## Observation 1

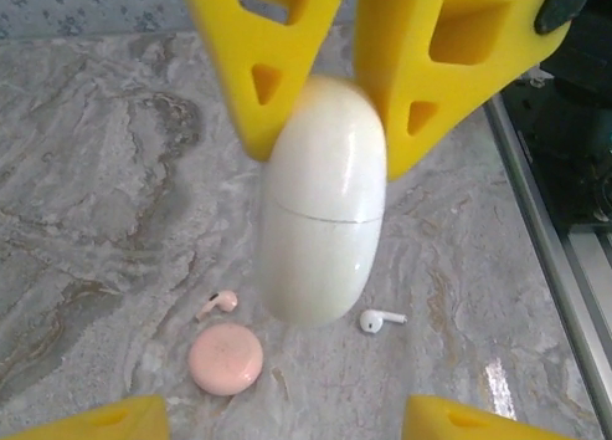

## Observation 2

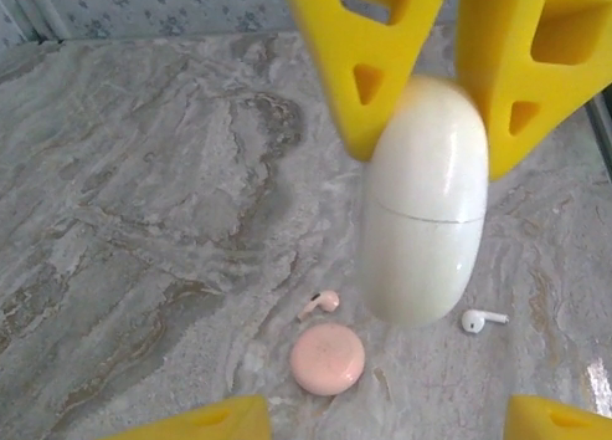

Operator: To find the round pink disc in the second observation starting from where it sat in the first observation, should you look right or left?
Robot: right
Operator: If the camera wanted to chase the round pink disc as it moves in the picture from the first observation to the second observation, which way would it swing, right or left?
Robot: right
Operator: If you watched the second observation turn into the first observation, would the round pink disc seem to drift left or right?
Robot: left
